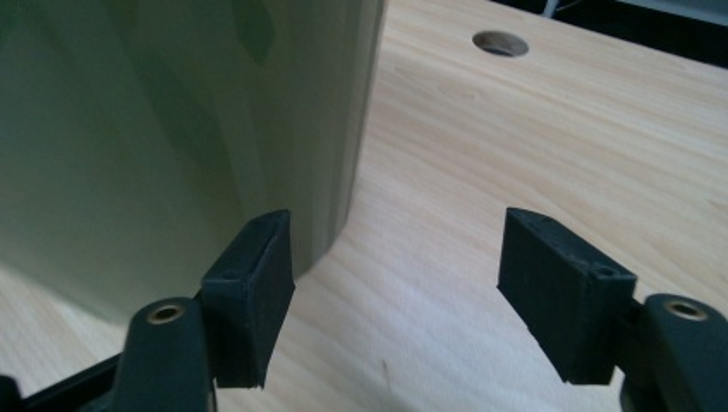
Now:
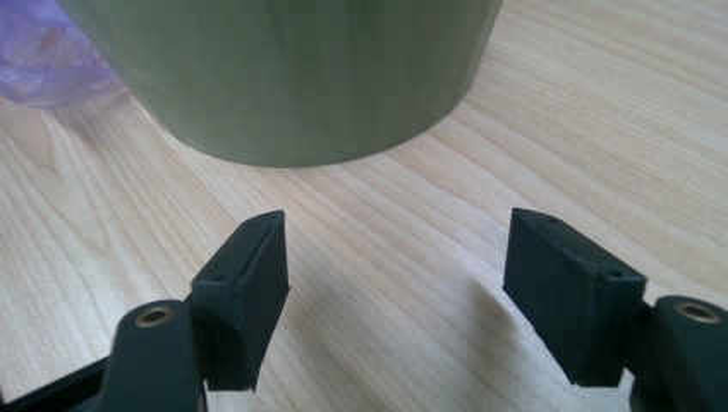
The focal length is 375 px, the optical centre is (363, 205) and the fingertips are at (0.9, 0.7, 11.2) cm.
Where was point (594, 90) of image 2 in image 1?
[431, 209]
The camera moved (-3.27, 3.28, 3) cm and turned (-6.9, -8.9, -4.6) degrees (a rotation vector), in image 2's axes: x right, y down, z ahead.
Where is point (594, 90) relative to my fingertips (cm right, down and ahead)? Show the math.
Match in image 1: (431, 209)
Lens distortion: small
With the camera's turn undone = (431, 209) rotated by (6.9, 8.9, 4.6) degrees = (495, 171)
Parallax in x = 495 - 594 = -99 px
Pixels from centre = 495 - 363 = 132 px
Depth = (focal length · move right - pixels from centre · move ahead) / parallax = (375 · (-3.27) - 132 · 3) / (-99) = (-1226.25 - 396) / (-99) = -1622.25 / (-99) = 16.4 cm
Right of the camera ≈ 10.2 cm
Down from the camera ≈ -5.2 cm
From the fingertips = (right, down, depth) - fingertips = (10.2, -5.2, 16.4) - (0.9, 0.7, 11.2) = (9.3, -5.9, 5.2) cm
Would closing now pinch that exact spot? no
